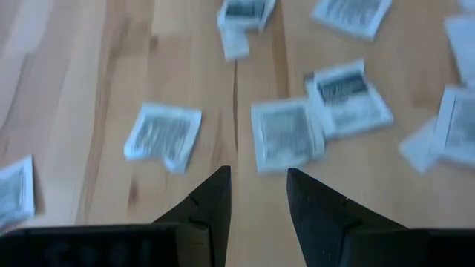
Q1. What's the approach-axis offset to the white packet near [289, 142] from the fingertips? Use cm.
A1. 7 cm from the fingertips.

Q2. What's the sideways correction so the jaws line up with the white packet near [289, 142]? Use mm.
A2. That's 27 mm right.

